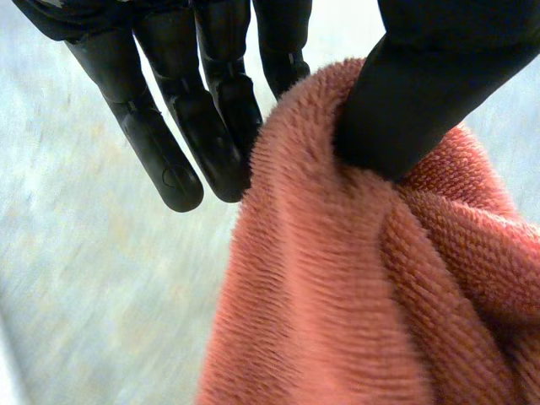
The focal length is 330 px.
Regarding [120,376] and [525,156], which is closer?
[120,376]

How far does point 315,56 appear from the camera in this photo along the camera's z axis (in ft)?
2.321

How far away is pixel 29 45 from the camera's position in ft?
2.167

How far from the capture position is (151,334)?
534mm

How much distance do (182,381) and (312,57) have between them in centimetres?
66.4

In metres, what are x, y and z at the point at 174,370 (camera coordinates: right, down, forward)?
(-0.153, 0.262, 0.521)

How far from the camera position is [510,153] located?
2.204 feet

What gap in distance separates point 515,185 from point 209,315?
2.090 feet

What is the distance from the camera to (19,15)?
0.678 meters

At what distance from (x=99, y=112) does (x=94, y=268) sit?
29.8 centimetres

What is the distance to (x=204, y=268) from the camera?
568 millimetres

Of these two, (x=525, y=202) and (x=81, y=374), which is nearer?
(x=81, y=374)

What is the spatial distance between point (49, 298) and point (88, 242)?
105 mm

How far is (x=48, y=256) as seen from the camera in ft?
1.822

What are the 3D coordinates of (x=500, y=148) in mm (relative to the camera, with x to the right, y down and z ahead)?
(471, -116, 673)

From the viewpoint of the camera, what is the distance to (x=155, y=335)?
1.751 feet

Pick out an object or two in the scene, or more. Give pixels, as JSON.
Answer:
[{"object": "towel", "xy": [337, 295]}]
